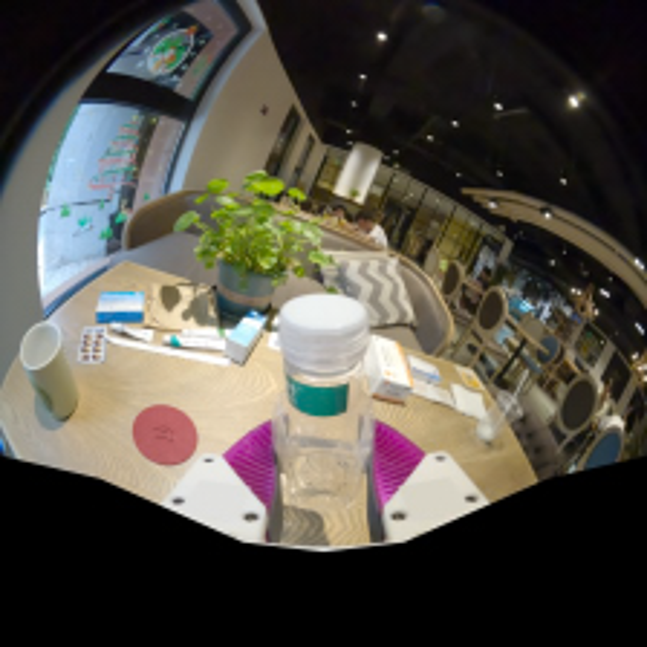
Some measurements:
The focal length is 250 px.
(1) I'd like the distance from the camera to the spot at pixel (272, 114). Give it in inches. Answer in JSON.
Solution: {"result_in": 84.2}
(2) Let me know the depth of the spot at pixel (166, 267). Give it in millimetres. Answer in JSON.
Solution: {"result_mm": 898}
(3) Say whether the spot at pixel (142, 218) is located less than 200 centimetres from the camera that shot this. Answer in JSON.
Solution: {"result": true}
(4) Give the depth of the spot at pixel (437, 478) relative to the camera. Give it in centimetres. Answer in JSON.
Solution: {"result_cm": 8.1}
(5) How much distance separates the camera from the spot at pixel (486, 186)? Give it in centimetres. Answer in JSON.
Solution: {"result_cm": 372.7}
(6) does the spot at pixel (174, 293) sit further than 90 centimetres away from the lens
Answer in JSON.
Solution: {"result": false}
